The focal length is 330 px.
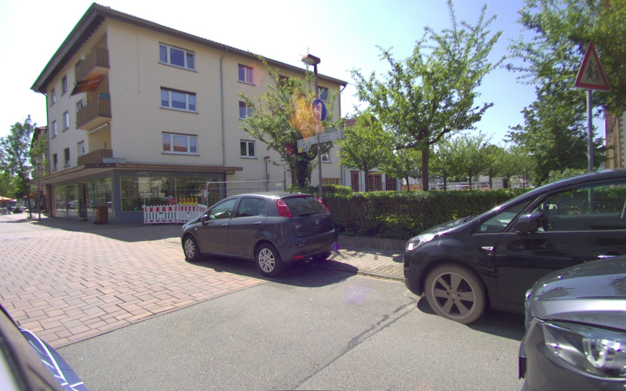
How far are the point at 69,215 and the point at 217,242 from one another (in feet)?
84.4

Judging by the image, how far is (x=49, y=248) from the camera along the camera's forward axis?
386 inches

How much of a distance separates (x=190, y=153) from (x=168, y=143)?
1545 millimetres

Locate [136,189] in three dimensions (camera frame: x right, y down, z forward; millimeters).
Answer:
(-14238, -363, 27033)

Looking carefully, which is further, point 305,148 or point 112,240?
point 112,240

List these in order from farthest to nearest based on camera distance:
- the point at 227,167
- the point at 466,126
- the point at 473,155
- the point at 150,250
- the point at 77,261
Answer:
the point at 227,167 > the point at 473,155 > the point at 150,250 > the point at 77,261 > the point at 466,126

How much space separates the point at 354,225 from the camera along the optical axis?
8578 mm

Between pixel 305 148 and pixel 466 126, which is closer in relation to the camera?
pixel 466 126

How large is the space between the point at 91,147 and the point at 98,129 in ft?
9.01

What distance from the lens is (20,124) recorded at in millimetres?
29423

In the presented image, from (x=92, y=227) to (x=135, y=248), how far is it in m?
10.2

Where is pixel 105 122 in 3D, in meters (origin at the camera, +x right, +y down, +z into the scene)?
(-12.21, -4.24, 19.64)

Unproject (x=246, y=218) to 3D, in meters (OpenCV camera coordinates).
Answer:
(-1.14, 0.44, 6.01)

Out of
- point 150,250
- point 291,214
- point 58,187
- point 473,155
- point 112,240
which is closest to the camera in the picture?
point 291,214

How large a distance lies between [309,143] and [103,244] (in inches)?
295

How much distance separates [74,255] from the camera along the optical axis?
8.37 metres

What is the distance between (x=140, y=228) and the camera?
16954 mm

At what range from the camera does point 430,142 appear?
22.7 ft

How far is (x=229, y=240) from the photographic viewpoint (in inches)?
249

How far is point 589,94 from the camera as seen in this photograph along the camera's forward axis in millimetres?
5716

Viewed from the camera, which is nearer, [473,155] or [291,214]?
[291,214]

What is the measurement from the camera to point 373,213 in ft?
25.4

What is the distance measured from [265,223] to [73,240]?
9847 millimetres
